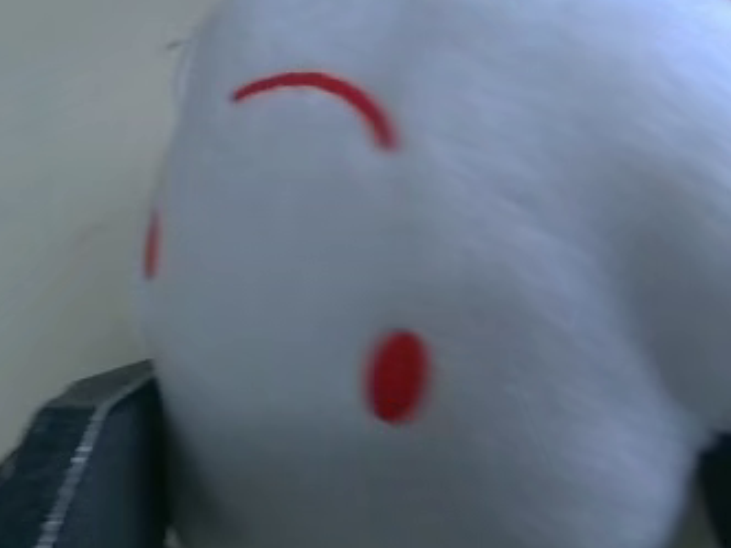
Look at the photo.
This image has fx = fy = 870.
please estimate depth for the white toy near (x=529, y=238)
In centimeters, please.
7.2 cm
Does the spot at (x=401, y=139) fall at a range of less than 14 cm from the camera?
yep
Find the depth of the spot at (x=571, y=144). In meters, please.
0.073 m
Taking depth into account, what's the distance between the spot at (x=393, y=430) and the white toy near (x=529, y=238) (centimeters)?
2.0 cm
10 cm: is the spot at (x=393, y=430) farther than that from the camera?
nope
